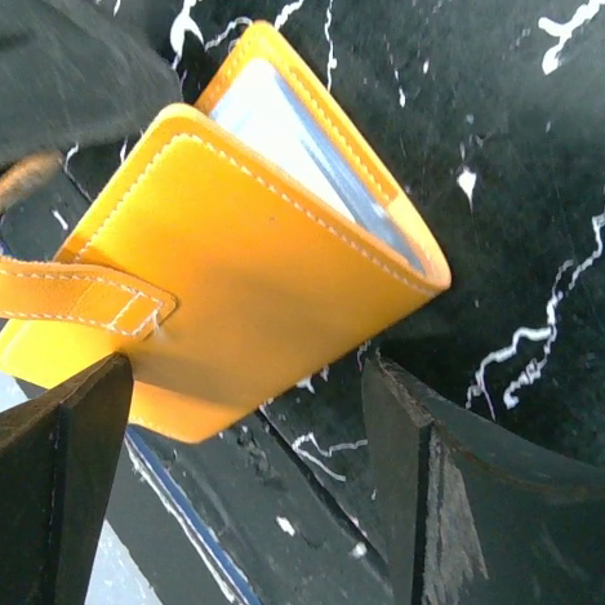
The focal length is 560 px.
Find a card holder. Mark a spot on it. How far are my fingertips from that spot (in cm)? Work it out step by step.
Where the fingertips would meet: pixel (243, 367), depth ≈ 14.9 cm
Card holder: pixel (241, 244), depth ≈ 11.7 cm
Forward = object depth − fingertip depth = 11.7 − 14.9 = -3.2 cm
Right of the fingertips ≈ 0.1 cm
Down from the fingertips ≈ -2.9 cm
Total distance = √(forward² + right² + down²) = √((-3.2)² + 0.1² + (-2.9)²) = 4.3 cm
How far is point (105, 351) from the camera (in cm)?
14.1
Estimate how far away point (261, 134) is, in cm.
14.7
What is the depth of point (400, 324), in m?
0.15
